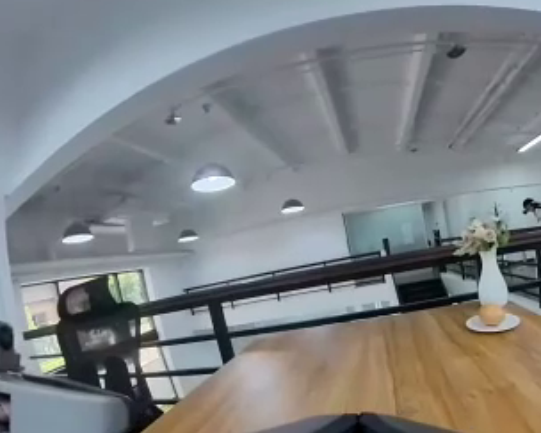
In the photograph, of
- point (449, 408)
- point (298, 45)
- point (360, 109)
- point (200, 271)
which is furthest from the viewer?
point (200, 271)

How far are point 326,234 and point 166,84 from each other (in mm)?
5727

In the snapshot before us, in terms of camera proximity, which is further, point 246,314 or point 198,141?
point 246,314

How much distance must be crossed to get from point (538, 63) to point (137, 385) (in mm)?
5357

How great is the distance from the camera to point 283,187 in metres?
7.18

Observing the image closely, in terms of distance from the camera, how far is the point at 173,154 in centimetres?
539.4

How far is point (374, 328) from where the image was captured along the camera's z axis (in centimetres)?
77.9

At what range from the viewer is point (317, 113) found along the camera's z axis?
496.9 cm

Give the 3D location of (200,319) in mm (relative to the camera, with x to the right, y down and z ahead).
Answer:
(-2054, 2747, 7337)

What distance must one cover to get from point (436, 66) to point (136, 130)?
456.0cm

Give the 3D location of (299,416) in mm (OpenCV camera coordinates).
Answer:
(32, 342, 389)

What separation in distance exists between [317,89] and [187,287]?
621.5 centimetres

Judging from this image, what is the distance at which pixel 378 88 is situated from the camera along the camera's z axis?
4.21 meters

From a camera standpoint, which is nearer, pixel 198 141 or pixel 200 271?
pixel 198 141

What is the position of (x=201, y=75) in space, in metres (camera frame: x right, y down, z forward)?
(-0.405, -0.784, 1.554)

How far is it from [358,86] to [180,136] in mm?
3030

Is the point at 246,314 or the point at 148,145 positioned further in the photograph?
the point at 246,314

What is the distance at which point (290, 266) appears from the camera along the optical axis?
22.957ft

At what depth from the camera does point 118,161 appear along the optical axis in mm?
5128

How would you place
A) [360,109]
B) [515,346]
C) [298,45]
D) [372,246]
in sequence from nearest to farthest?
[515,346]
[298,45]
[360,109]
[372,246]

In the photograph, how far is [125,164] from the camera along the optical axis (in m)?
5.33

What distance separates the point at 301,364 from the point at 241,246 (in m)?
6.87

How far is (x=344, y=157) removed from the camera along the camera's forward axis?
22.174 feet
